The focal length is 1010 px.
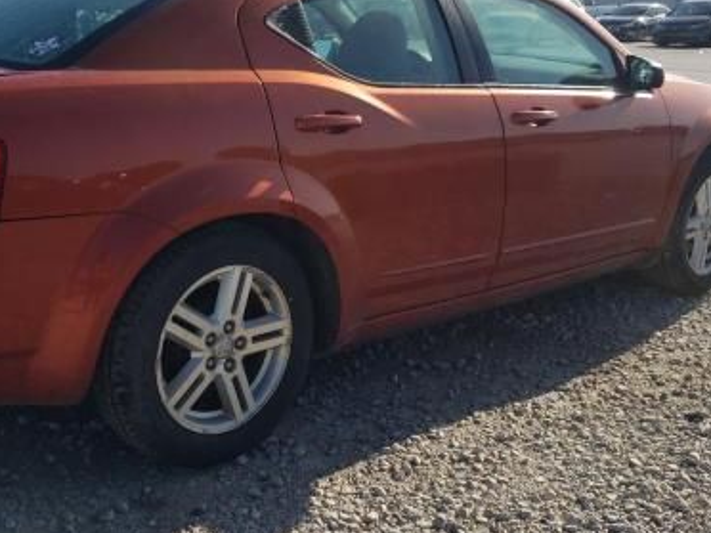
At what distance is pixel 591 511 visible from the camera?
3168mm

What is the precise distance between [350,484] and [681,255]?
2.57m

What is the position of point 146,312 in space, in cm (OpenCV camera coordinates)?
(-61, 13, 290)

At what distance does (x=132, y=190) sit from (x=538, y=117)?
6.11 ft

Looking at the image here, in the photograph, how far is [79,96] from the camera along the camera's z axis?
273cm

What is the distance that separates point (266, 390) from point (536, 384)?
1.27m

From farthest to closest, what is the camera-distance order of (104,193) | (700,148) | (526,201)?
(700,148), (526,201), (104,193)

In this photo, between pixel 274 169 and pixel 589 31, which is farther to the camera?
pixel 589 31

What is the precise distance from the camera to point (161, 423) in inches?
120

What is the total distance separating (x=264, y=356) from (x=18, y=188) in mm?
1065

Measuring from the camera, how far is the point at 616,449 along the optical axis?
11.7 feet

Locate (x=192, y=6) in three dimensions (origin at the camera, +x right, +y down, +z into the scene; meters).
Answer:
(-0.52, -0.83, 3.13)

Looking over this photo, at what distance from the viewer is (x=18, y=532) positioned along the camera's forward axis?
111 inches

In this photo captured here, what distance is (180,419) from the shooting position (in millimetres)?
3117

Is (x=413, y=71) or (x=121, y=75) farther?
(x=413, y=71)

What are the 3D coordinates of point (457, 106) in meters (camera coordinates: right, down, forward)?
(0.38, -0.59, 3.74)

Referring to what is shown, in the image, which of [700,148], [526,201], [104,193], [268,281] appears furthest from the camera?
[700,148]

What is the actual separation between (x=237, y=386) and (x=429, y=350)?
1.34 m

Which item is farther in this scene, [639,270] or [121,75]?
[639,270]

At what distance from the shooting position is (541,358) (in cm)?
439

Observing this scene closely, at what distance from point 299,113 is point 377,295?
2.44 ft

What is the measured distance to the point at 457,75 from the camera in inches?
151

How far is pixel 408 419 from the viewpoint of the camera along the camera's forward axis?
374 centimetres
